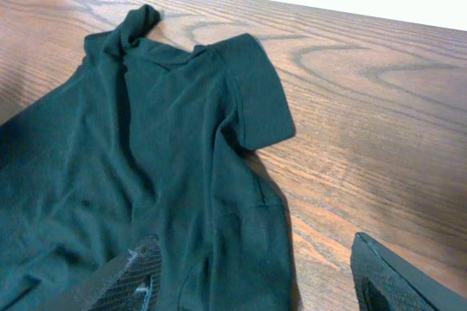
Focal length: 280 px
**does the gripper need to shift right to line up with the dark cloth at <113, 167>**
no

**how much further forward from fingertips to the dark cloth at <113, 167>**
27.6 cm

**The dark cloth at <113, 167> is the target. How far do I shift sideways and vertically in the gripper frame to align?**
left: 19.9 cm and down: 10.8 cm

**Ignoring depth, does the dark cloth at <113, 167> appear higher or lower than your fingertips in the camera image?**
higher

